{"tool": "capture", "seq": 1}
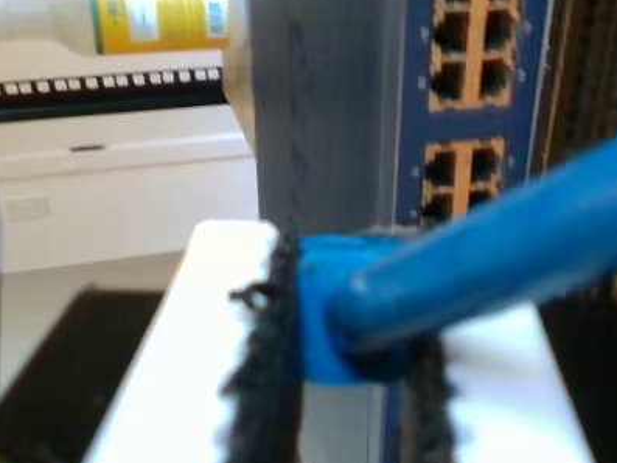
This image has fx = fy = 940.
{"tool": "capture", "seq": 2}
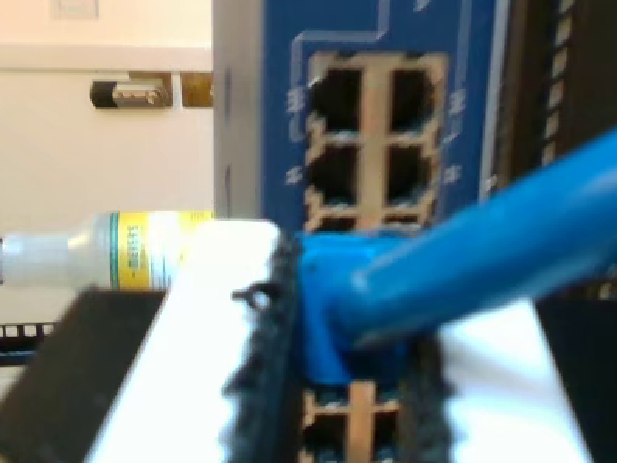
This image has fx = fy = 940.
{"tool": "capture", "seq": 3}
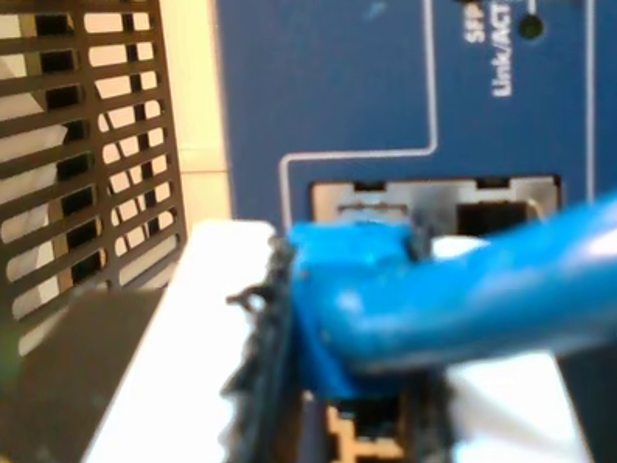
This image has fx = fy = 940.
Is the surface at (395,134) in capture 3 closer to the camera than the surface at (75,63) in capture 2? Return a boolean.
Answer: true
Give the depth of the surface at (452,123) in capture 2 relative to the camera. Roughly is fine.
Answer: approximately 18 cm
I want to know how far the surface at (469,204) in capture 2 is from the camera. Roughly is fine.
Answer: approximately 18 cm
